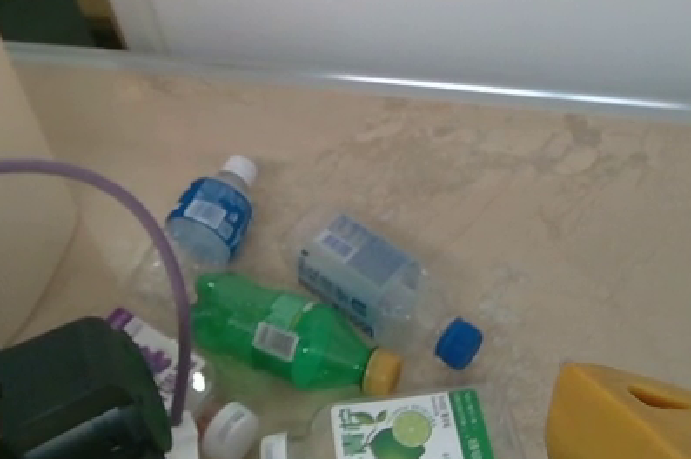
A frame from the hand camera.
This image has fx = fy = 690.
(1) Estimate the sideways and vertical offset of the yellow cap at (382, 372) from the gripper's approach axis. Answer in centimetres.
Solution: right by 7.3 centimetres, down by 25.9 centimetres
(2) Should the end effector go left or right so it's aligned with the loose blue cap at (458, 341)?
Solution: right
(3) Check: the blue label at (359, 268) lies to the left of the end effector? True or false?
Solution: false
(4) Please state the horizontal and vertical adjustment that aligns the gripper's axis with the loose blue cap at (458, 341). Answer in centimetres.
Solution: right by 12.7 centimetres, down by 24.9 centimetres
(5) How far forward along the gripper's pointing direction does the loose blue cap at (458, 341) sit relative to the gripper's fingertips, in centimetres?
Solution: roughly 28.5 centimetres
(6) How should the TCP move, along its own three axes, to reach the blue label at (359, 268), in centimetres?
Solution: right by 6.4 centimetres, down by 22.8 centimetres, forward by 33.8 centimetres
